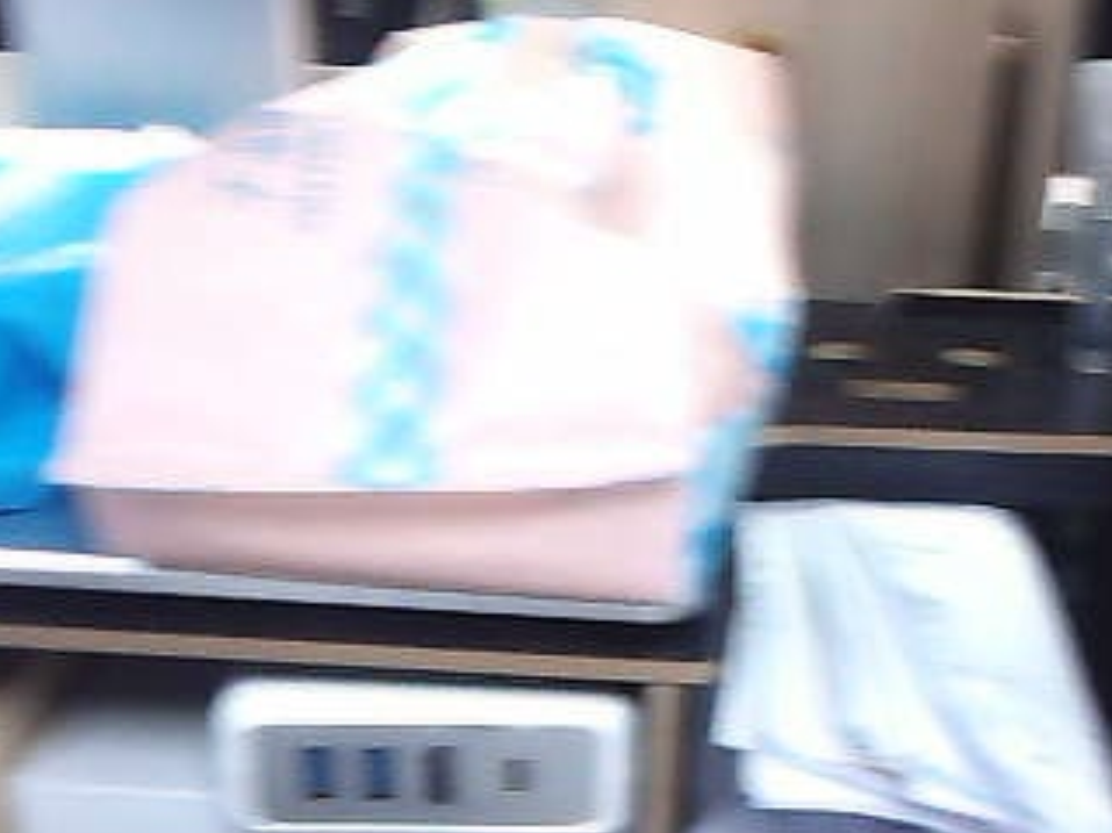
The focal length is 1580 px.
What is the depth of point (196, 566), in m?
0.284
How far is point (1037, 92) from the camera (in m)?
0.458
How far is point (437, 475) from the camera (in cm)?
26.1
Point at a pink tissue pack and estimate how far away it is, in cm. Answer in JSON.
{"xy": [454, 322], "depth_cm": 27.1}
